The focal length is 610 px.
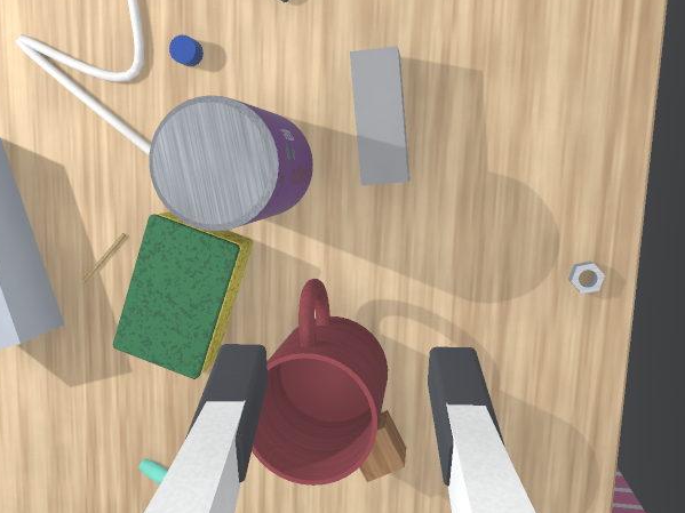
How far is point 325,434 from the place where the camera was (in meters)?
0.44

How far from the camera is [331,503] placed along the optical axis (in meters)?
0.47

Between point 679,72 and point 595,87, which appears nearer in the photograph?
point 595,87

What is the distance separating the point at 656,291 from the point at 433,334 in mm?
747

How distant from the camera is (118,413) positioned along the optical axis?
48.9cm

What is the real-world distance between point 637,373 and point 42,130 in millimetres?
1034

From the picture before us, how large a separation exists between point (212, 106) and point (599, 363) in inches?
12.30

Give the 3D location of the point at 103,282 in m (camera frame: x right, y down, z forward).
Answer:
(-0.184, 0.020, 0.475)

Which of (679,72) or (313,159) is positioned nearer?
(313,159)

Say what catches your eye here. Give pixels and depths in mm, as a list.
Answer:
- nut (595, 281): 416 mm
- mug (321, 397): 459 mm
- can (228, 162): 335 mm
- block (380, 115): 391 mm
- cap (185, 50): 425 mm
- sponge (181, 295): 425 mm

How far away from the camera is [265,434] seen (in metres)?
0.40

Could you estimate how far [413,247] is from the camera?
0.44m

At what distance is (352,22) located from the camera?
421mm

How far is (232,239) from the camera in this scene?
429mm

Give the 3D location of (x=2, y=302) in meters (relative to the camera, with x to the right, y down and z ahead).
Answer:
(-0.236, 0.032, 0.430)

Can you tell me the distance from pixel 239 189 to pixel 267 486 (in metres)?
0.26

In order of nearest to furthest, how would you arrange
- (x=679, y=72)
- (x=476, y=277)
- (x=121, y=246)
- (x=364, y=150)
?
1. (x=364, y=150)
2. (x=476, y=277)
3. (x=121, y=246)
4. (x=679, y=72)

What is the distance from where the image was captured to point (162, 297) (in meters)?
0.43
